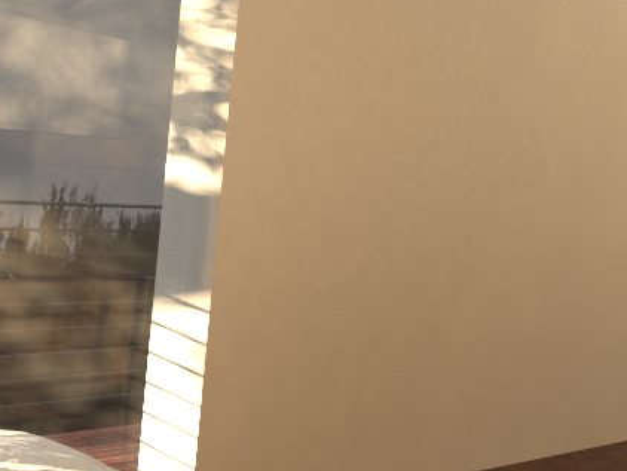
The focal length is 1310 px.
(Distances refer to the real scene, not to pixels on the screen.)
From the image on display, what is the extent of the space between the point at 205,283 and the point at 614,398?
2.06 m

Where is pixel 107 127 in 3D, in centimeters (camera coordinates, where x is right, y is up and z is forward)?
(-50, 27, 335)

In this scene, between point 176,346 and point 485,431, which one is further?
point 485,431

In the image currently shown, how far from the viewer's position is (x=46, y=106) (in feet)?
10.6

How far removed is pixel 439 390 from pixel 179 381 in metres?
1.02

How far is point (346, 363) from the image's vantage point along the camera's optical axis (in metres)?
3.97

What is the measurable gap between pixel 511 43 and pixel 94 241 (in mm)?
1645

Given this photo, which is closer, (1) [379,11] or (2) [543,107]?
(1) [379,11]

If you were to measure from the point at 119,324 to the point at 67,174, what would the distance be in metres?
0.42

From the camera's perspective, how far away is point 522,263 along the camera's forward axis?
449cm

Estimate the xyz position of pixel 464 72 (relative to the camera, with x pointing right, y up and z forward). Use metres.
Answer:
(0.48, 0.52, 4.16)

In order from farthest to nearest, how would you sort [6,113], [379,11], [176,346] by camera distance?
[379,11]
[176,346]
[6,113]

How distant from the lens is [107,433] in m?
3.47

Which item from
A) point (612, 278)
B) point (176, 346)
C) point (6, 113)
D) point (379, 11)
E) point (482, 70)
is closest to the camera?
point (6, 113)

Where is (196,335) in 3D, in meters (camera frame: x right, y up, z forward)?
(-0.30, -0.27, 3.62)

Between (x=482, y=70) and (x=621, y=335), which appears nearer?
(x=482, y=70)

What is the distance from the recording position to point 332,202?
12.6ft

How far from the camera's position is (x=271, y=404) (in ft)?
12.4

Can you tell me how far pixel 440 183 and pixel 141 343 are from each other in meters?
1.15

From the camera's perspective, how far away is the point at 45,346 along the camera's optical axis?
10.9 feet

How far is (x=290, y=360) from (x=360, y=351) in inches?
11.0

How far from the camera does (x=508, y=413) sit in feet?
14.9

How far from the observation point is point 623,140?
482cm
